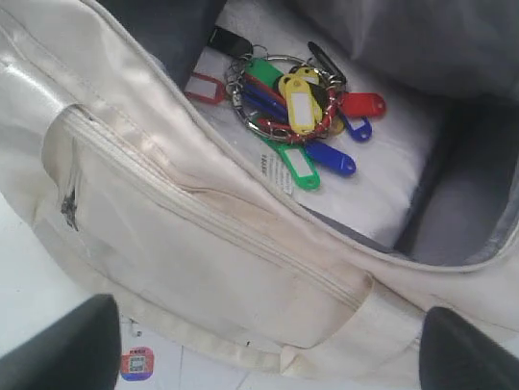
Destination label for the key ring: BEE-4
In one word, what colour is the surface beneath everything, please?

White

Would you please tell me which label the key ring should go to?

The key ring should go to BEE-4.

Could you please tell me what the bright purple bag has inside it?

The bag is actually cream-coloured rather than purple, and it holds a ring of colourful tags.

Determine whether the duffel bag seen at (210, 241) is positioned to the right of the gripper in the frame.

nope

What's the end-effector-frame vertical offset between the gripper's line and the point seen at (140, 377)?

0.185 m down

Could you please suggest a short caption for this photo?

Colourful key tags in an open bag

Shift needed to aim at the key tags seen at (295, 111), excluding any forward motion?

0.020 m to the right; 0.014 m up

